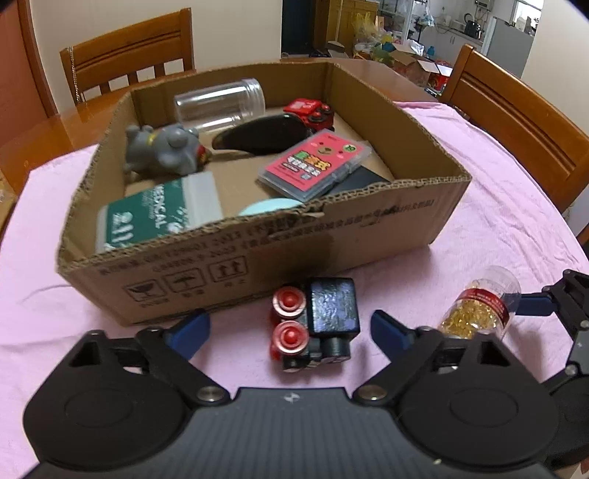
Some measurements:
Q: Give me the depth of pixel (210, 118).
(A) 0.122 meters
(B) 0.249 meters
(C) 0.510 meters
A: (B) 0.249 meters
Q: Please tell me the depth of the black red-wheeled toy block at (315, 326) as seen from the camera.
(A) 0.143 meters
(B) 0.225 meters
(C) 0.354 meters
(D) 0.558 meters
A: (A) 0.143 meters
Q: How far away from the viewer does pixel (272, 282) sit?
(A) 0.268 meters
(B) 0.165 meters
(C) 0.102 meters
A: (B) 0.165 meters
Q: Let me know the depth of pixel (426, 235).
(A) 0.190 meters
(B) 0.283 meters
A: (A) 0.190 meters
